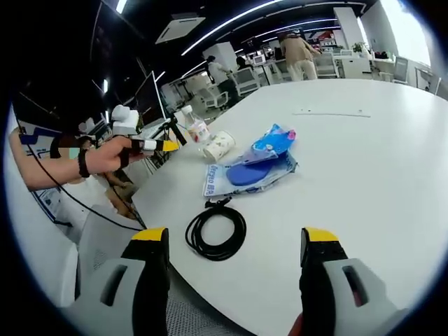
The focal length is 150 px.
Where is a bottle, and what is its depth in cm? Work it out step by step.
Position in the image: (197, 127)
Edges: (187, 128), (204, 120)
Apparent size = sqrt((204 - 187)**2 + (128 - 120)**2) = 19 px
Physical size ~ 5.7 cm
Distance from the camera = focal length * physical size / apparent size = 150 * 5.7 / 19 = 45.0 cm
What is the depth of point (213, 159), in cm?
42.8
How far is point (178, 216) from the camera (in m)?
0.313
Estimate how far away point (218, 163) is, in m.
0.425
